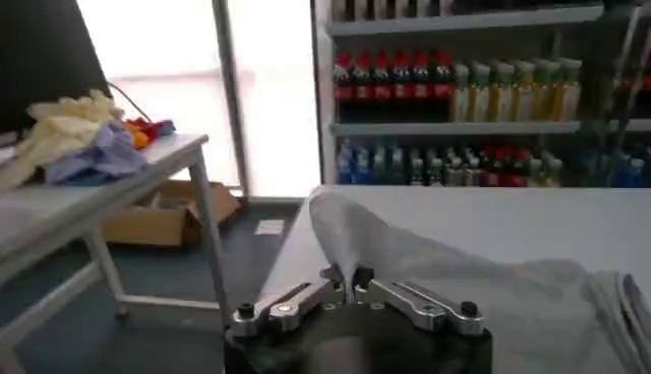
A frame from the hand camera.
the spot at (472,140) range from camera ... 144cm
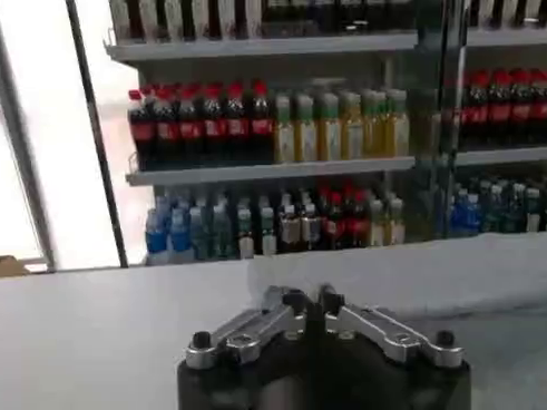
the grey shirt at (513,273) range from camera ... 34cm
